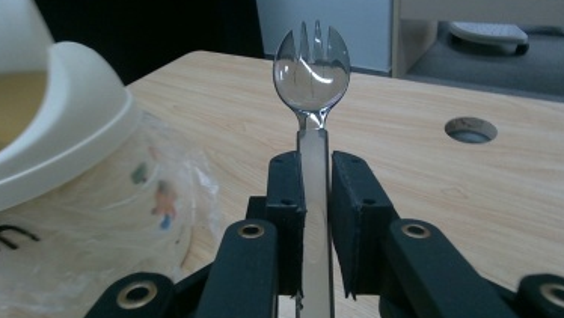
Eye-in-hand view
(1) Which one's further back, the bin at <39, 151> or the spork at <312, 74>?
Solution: It would be the bin.
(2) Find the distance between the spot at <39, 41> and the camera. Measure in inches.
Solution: Estimated at 6.8 in.
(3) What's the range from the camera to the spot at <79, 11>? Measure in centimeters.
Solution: The spot at <79, 11> sits about 113.5 cm away.
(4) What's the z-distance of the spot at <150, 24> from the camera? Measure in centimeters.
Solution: Estimated at 135.1 cm.
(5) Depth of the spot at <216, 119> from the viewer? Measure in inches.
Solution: Roughly 17.6 in.
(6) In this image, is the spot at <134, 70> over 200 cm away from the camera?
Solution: no
